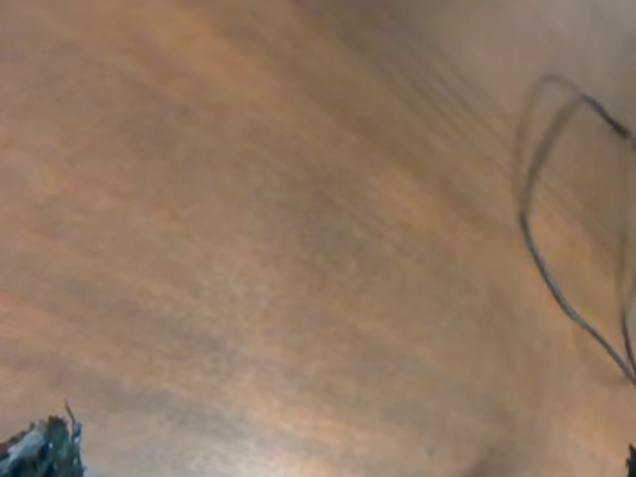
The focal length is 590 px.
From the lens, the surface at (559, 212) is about 21 inches away.
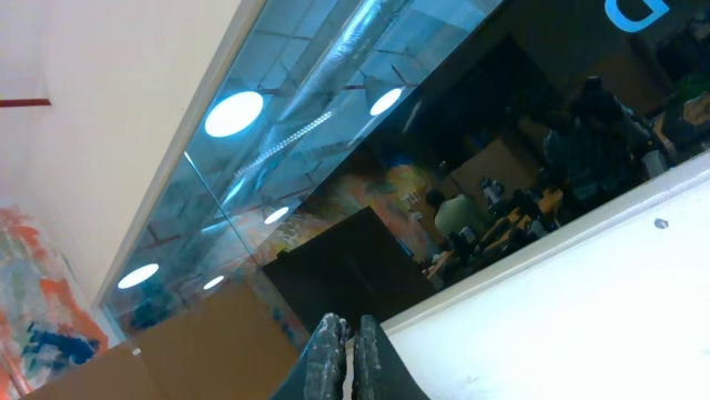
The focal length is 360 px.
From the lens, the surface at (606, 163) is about 79 inches away.
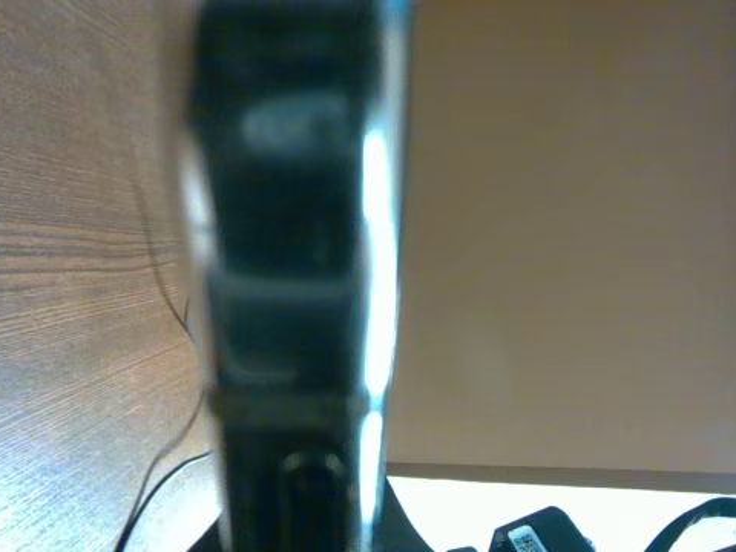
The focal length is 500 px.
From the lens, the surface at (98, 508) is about 12 inches away.
